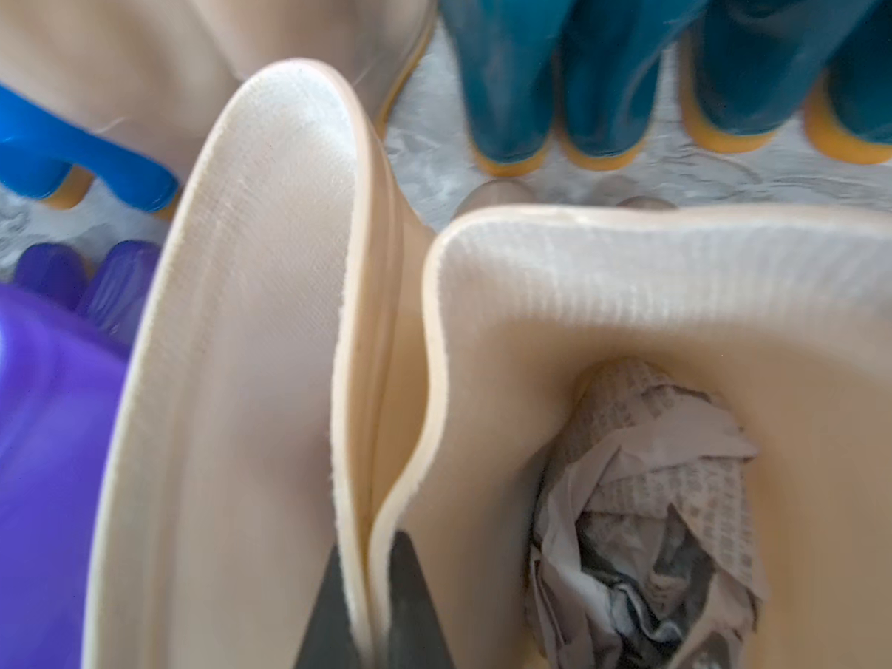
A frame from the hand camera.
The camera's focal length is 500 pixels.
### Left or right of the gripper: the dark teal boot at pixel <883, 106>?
Right

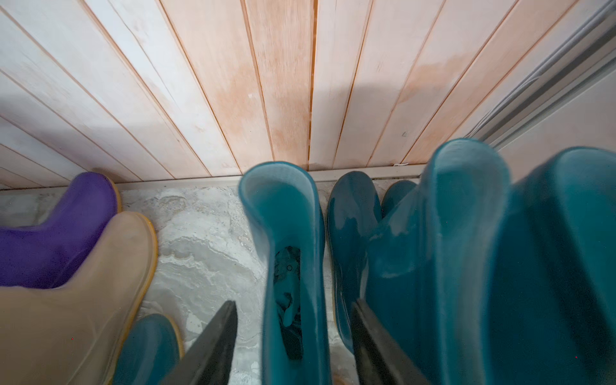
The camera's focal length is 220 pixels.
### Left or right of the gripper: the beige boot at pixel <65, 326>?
Left

